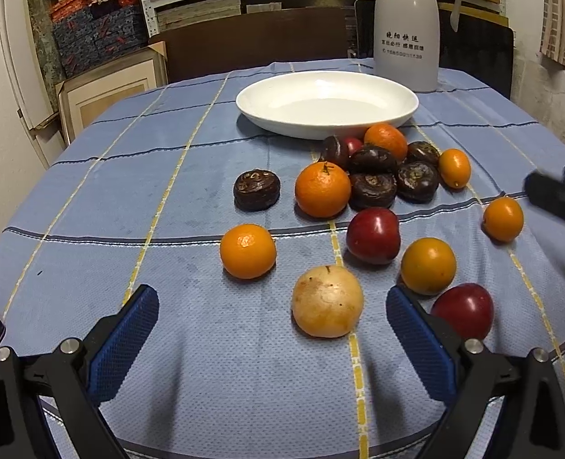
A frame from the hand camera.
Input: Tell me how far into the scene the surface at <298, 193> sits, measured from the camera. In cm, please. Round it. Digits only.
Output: 22
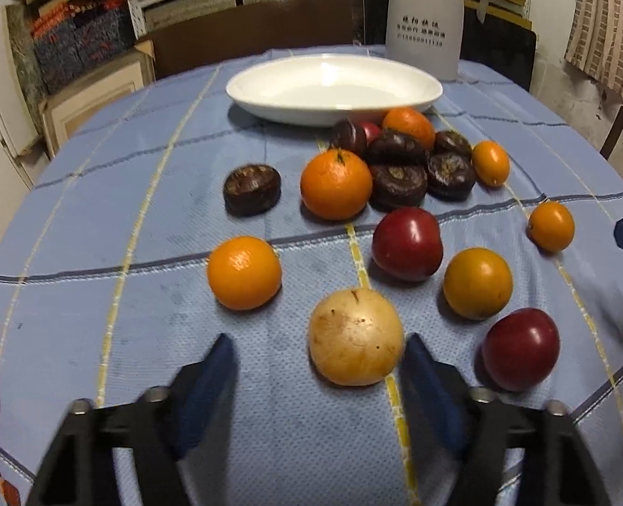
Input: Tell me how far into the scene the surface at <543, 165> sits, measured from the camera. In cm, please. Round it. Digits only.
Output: 23
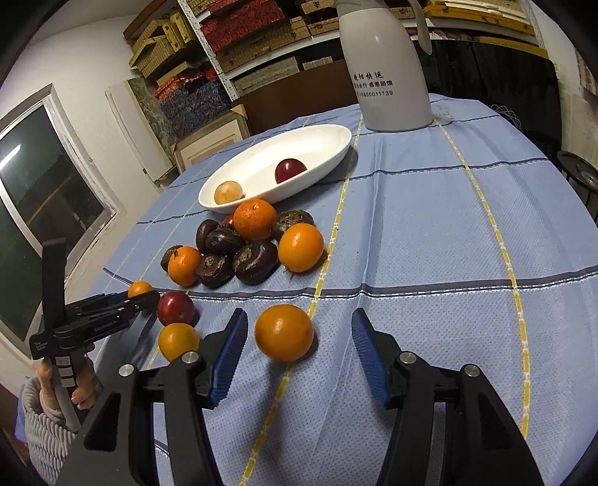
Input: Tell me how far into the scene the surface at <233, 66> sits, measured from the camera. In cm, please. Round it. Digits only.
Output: 91
